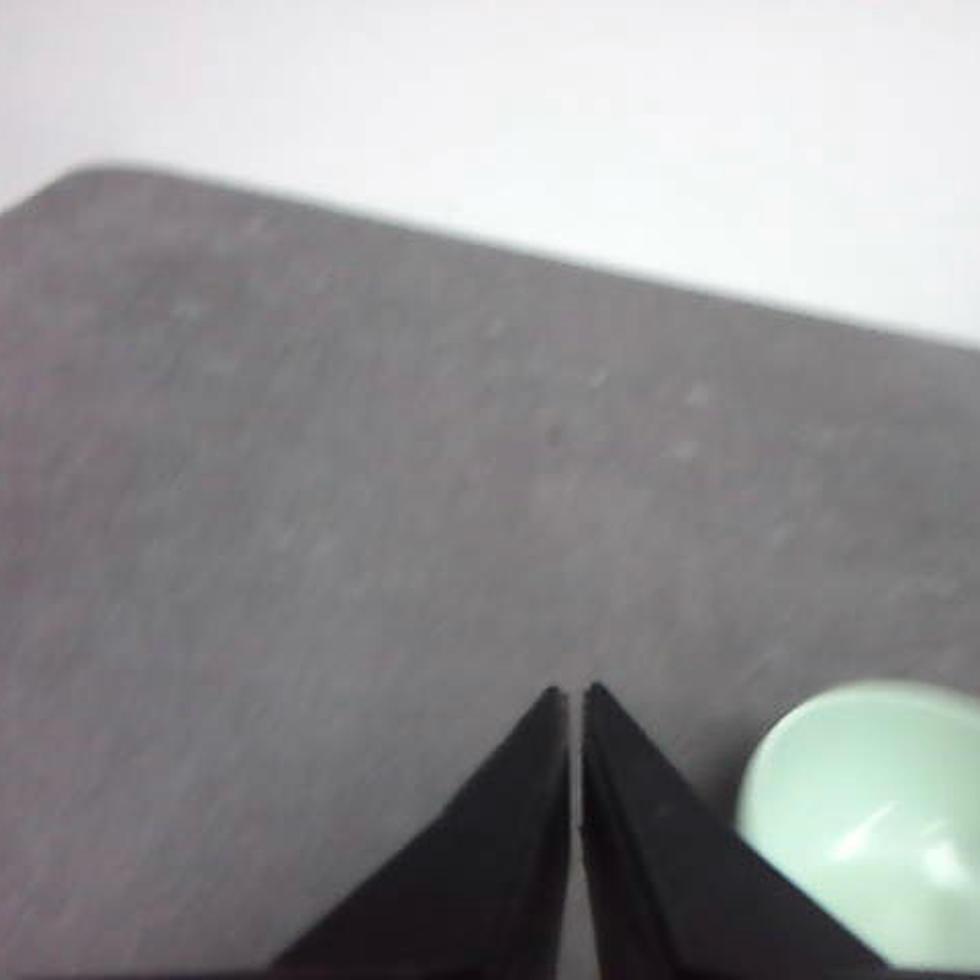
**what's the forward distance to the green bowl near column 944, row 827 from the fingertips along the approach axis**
Around 0.148 meters

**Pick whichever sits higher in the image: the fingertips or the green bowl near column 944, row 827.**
The fingertips

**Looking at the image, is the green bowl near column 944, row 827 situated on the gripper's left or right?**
Right

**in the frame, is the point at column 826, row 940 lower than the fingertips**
Yes

